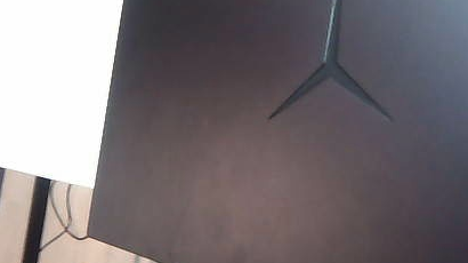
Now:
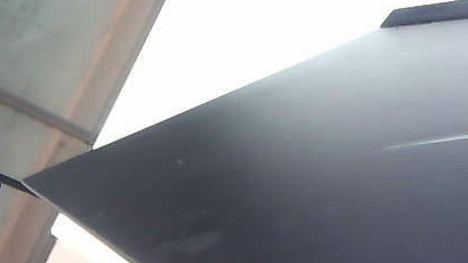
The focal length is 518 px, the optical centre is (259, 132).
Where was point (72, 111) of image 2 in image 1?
out of view
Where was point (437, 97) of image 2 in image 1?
out of view
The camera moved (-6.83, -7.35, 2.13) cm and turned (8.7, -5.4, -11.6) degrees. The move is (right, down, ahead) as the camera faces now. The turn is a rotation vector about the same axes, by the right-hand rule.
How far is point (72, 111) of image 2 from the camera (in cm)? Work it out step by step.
Match in image 1: out of view, so can't triangulate
Depth ≈ 230.3 cm
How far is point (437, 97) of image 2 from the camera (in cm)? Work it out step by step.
Match in image 1: out of view, so can't triangulate
Depth ≈ 19.8 cm
